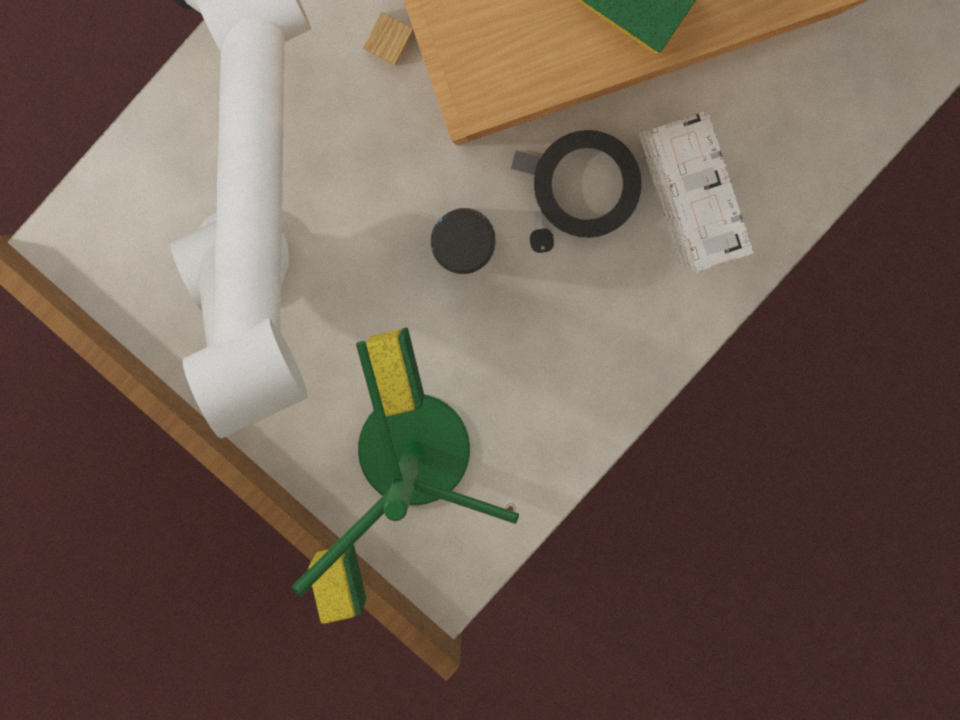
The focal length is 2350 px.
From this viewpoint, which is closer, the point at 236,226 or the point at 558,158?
the point at 236,226

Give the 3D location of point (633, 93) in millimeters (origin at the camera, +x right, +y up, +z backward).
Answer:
(163, 283, -2496)

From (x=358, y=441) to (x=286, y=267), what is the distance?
202mm

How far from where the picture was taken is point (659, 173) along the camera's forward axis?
2.37 m

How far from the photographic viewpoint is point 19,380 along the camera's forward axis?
3266 mm

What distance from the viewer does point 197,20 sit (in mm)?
3225

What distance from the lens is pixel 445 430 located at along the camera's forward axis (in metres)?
2.51

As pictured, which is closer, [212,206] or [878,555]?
[212,206]

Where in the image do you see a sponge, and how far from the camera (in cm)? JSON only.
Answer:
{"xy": [340, 588], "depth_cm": 227.3}

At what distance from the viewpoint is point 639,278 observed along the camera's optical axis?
2.51 meters

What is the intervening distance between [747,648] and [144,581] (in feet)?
2.79

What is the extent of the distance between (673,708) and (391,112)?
115.4cm

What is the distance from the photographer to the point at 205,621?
329.0 cm

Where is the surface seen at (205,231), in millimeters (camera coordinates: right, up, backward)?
(-274, 128, -2343)

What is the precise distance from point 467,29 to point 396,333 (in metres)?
0.29

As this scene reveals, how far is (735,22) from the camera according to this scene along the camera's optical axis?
2.16 meters

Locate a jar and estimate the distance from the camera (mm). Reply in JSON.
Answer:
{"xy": [463, 241], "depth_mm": 2378}

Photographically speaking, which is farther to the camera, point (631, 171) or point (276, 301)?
point (631, 171)

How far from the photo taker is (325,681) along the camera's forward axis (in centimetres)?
329.5
